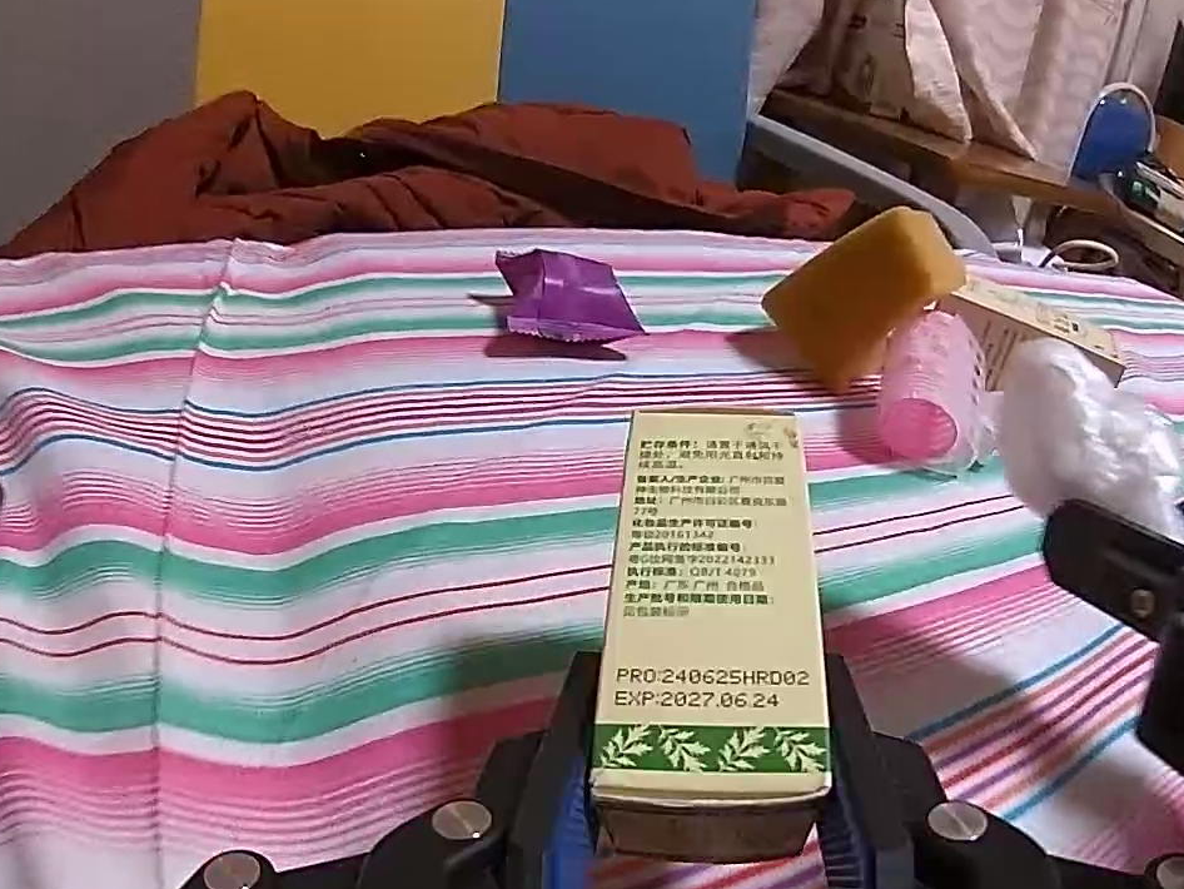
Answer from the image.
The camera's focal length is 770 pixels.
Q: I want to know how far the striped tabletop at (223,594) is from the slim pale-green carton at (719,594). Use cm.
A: 13.6 cm.
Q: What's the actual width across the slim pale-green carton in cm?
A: 3.0 cm.
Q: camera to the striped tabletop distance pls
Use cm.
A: 16.4 cm.
